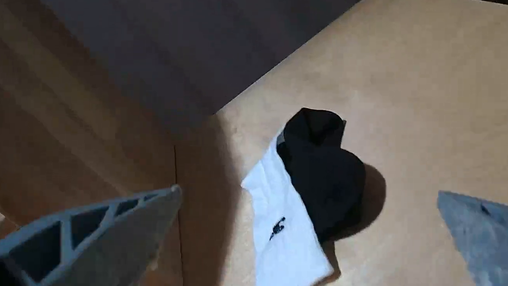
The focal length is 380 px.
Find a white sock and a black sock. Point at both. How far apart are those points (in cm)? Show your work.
White sock: pixel (289, 248), depth ≈ 28.7 cm
Black sock: pixel (323, 178), depth ≈ 30.5 cm
Gap in the image plane ≈ 5.7 cm
Depth gap = 30.5 - 28.7 = 1.8 cm
Straight-line distance = √(gap in the image plane² + depth gap²) = √(5.7² + 1.8²) = 6.0 cm
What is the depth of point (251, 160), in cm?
43.8
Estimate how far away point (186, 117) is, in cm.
114.9
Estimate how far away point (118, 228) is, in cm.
7.9
